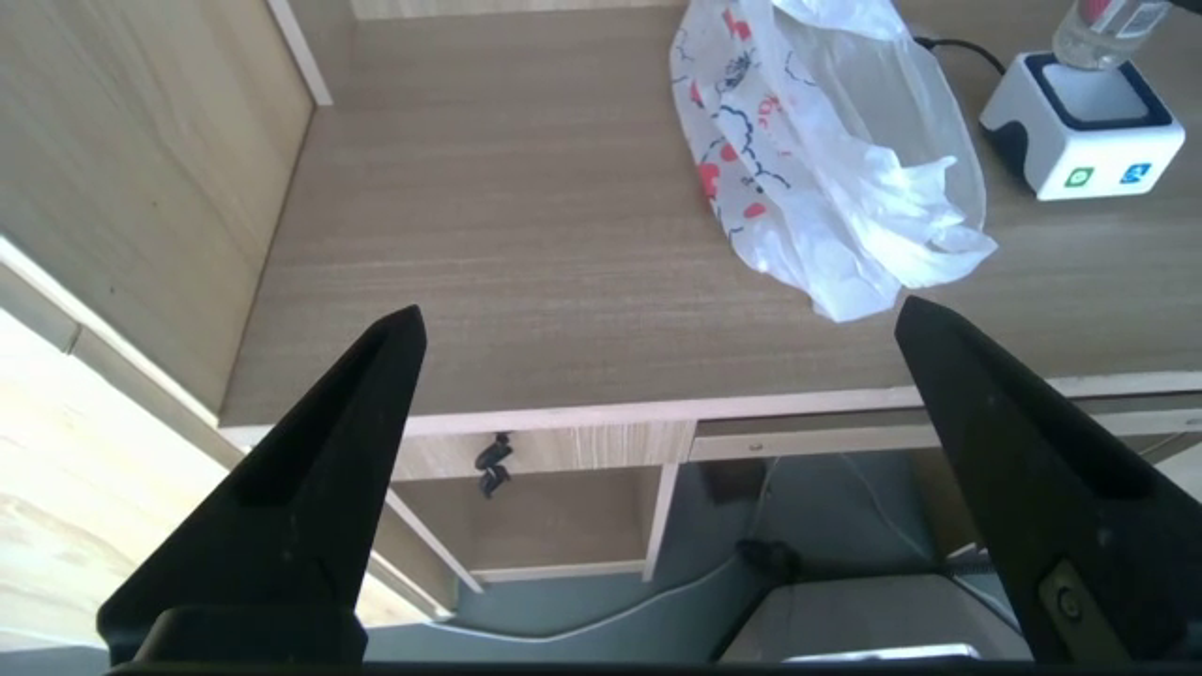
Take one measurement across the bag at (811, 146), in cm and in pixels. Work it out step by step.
True span: about 21.6 cm
Endpoints: (702, 186), (953, 96)
Apparent span = sqrt((953 - 702)^2 + (186 - 96)^2) = 267 px
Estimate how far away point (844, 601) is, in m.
0.95
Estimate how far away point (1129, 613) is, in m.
0.07
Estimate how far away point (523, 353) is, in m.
0.41
